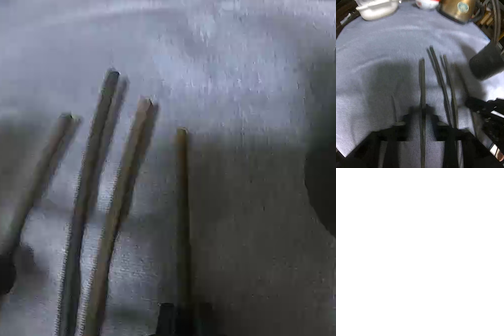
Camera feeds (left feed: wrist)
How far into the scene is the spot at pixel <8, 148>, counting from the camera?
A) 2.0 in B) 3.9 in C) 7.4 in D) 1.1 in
C) 7.4 in

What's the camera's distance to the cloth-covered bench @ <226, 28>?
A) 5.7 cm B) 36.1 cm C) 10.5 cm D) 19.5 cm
D) 19.5 cm

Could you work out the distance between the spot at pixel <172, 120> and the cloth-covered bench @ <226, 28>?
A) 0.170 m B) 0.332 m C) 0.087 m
C) 0.087 m

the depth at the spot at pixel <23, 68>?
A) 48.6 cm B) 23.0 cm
B) 23.0 cm

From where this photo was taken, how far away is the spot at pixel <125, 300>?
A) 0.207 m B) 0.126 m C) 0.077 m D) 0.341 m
B) 0.126 m

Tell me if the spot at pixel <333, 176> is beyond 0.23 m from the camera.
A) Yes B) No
B) No

